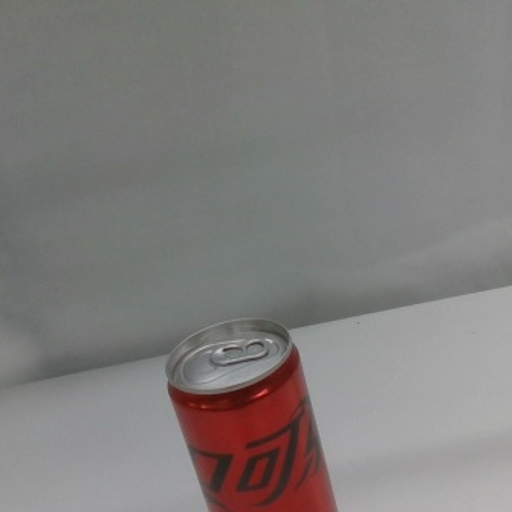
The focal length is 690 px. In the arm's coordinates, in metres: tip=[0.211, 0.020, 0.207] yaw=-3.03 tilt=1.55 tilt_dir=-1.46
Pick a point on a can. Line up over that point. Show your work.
Can: at (256, 445)
Going straight down, the gripper lands: below the image
Offset right in the image: about -0.017 m
Offset up in the image: about 0.123 m
Image right, in the arm's axes = (cos(yaw), sin(yaw)) = (cos(-3.03), sin(-3.03)) = (-0.994, -0.111)
Image up, in the arm's axes = (-sin(yaw), cos(yaw)) = (0.111, -0.994)
Move = offset right * image right + offset up * image up = -0.017 * (-0.994, -0.111) + 0.123 * (0.111, -0.994) = (0.031, -0.120) m
Goal = tip + move = (0.211, 0.020) + (0.031, -0.120) = (0.242, -0.100) m
Distance to move = sqrt(0.031^2 + (-0.120)^2) = 0.124 m
Lined up before moving (within 0.02 m)? 0.124 >= 0.02, so no
